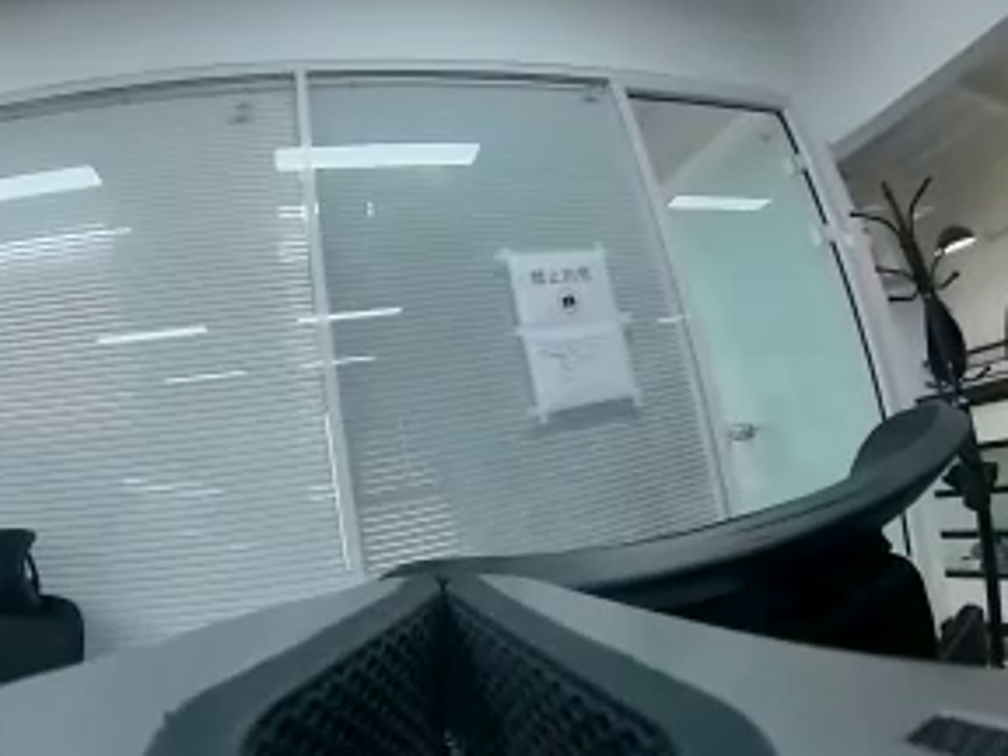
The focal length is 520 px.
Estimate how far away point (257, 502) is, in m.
1.149
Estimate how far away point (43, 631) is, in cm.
73.8
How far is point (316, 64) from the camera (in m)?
1.489
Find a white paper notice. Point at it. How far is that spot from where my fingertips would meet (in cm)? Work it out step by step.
Where the fingertips would meet: at (481, 561), depth ≈ 11.0 cm
White paper notice: at (568, 330), depth ≈ 146.5 cm
Ahead = object depth - fingertip depth = 146.5 - 11.0 = 135.5 cm
Right of the fingertips ≈ 34.1 cm
Down from the fingertips ≈ -2.1 cm
Distance = √(ahead² + right² + down²) = √(135.5² + 34.1² + (-2.1)²) = 139.7 cm
